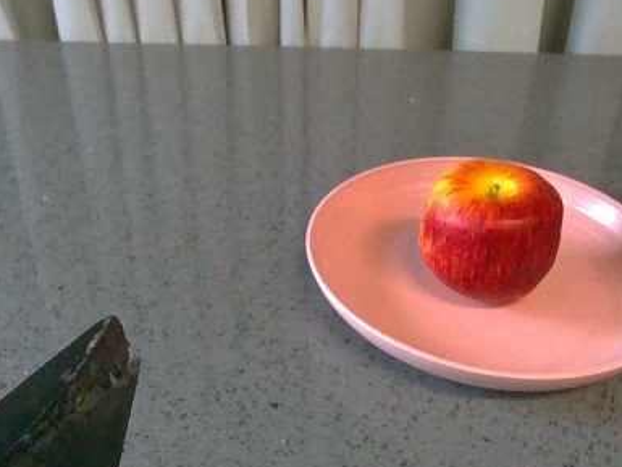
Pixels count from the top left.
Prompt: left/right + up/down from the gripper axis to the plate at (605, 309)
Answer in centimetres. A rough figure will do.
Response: right: 13; down: 15

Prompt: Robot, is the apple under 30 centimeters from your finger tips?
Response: yes

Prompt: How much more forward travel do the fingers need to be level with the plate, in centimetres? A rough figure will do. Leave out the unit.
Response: 18

